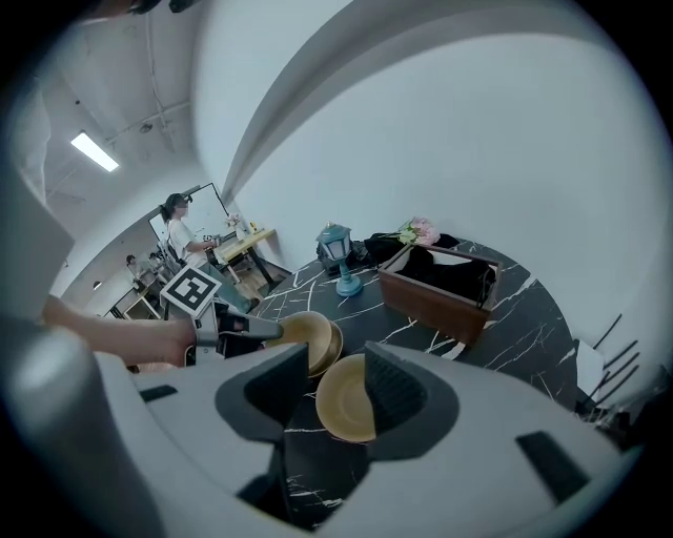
(1) I want the one farther from the camera, the blue lantern located at (339, 257) or pixel (343, 364).
Solution: The blue lantern located at (339, 257).
(2) From the camera's point of view, is pixel (277, 355) more than 200 millimetres away?
Solution: Nope.
(3) the camera and pixel (358, 280) more than 700 millimetres apart?
Solution: Nope.
(4) Pick the farther one: pixel (460, 297) or pixel (346, 195).
Solution: Pixel (346, 195).
(5) What's the camera depth reading for pixel (406, 230)?
Solution: 455 millimetres.
(6) Looking at this photo, what's the depth of pixel (476, 198)?
Solution: 357 millimetres.
(7) What is the distance between the blue lantern located at (339, 257) and pixel (460, 297), measured point to point?
Solution: 250 millimetres.
(8) What's the spatial distance between pixel (358, 280) and pixel (406, 230)?
Solution: 218 millimetres.
